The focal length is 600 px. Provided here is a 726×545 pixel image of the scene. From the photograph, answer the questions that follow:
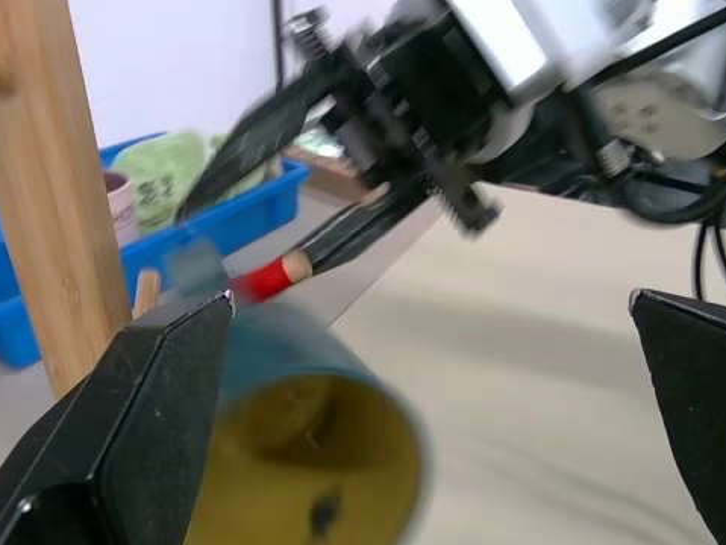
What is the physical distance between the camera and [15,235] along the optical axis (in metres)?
0.126

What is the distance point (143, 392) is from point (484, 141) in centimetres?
14.7

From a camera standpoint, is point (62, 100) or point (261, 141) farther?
point (261, 141)

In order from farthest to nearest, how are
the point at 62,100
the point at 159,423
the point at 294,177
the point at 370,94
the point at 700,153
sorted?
the point at 294,177 → the point at 700,153 → the point at 370,94 → the point at 62,100 → the point at 159,423

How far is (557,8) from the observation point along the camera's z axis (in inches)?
5.63

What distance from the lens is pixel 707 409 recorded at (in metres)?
0.078

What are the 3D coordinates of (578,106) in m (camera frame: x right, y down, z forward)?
(0.068, -0.052, 0.186)

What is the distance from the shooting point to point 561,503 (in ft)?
0.992

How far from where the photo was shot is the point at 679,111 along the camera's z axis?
229 mm

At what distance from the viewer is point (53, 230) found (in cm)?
12.7

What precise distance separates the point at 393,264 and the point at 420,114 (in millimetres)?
371

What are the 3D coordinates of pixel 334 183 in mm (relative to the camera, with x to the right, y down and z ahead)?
(-32, -99, 674)

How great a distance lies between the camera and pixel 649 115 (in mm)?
236

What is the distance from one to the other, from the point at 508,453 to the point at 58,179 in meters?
0.280

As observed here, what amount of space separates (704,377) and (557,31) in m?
0.097

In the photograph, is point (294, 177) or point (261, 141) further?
point (294, 177)

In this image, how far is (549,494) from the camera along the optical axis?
307mm

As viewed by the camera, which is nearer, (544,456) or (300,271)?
(300,271)

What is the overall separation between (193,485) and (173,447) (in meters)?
0.011

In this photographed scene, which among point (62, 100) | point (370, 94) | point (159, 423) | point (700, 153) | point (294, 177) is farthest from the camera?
point (294, 177)

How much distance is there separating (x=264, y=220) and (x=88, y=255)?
454 millimetres

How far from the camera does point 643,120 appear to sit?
0.239 m

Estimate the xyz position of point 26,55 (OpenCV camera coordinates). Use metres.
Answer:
(-0.064, -0.041, 0.115)
